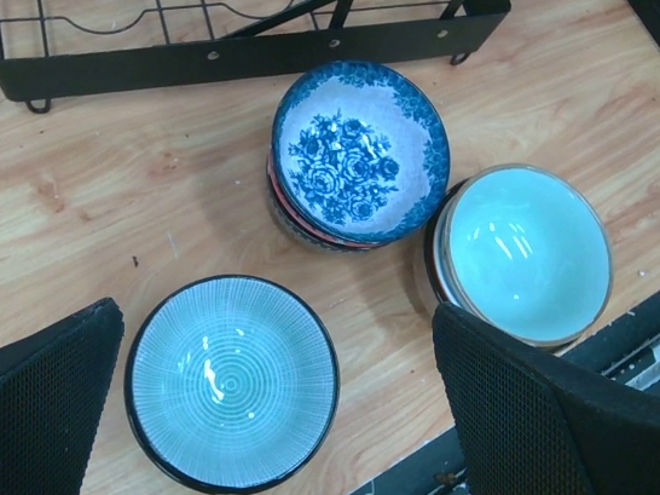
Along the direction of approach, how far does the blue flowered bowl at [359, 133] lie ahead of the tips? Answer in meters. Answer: Moving straight along its axis, the tool tip reaches the level of the blue flowered bowl at [359, 133] after 0.218m.
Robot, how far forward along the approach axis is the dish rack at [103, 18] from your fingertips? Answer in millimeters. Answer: Along the gripper's pointing direction, the dish rack at [103, 18] lies ahead of the fingertips by 340mm.
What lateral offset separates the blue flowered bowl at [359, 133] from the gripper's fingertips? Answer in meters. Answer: In the left-right direction, the blue flowered bowl at [359, 133] is displaced from the claw by 0.055m right.
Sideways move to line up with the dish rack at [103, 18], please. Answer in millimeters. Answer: The lateral shift required before the jaws line up with the dish rack at [103, 18] is 152mm left.
